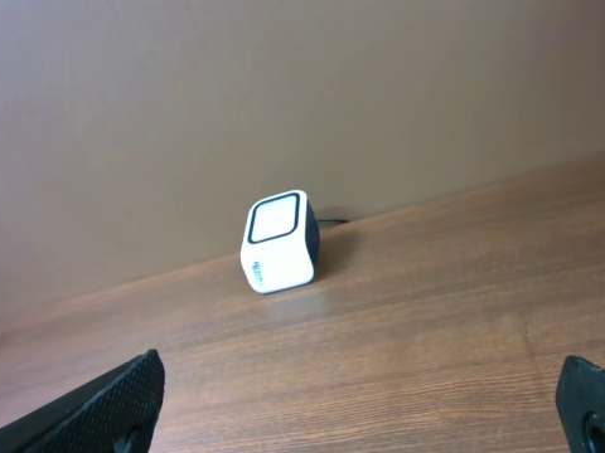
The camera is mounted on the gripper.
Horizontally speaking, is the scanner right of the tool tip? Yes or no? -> no
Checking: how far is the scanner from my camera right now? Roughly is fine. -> around 506 millimetres
